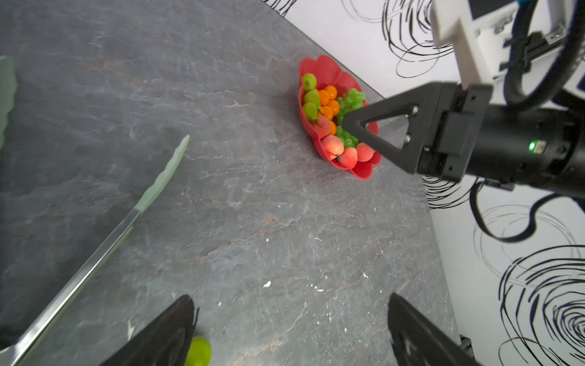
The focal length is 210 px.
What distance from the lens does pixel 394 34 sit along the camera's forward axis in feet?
1.879

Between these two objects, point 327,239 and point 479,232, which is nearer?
point 327,239

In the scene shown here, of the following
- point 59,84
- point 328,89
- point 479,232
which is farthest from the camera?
point 479,232

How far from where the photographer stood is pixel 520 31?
0.161m

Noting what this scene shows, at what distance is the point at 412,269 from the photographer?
527 millimetres

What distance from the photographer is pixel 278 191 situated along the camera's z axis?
33.4cm

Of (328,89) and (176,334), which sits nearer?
(176,334)

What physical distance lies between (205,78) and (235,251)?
23.6cm

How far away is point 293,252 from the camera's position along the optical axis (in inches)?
12.58

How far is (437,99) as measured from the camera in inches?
6.18

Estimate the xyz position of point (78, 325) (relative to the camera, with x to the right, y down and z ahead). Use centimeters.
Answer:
(-17.6, 10.9, 17.0)

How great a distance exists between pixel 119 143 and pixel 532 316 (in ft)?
3.041

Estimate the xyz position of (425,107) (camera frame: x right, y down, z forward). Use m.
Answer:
(0.102, -0.054, 0.161)

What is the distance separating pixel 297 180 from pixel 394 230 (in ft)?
1.039

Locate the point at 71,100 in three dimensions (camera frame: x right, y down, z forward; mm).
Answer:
(-219, -76, 207)

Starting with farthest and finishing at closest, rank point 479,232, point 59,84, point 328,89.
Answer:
point 479,232 > point 328,89 > point 59,84

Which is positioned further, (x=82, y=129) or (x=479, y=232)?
(x=479, y=232)

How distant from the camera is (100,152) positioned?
0.210 m

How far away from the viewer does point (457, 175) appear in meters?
0.152

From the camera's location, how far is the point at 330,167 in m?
0.434

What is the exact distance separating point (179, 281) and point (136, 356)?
0.182m

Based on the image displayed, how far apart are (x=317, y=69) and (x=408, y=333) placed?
1.449ft

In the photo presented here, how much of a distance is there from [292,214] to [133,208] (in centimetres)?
20.8
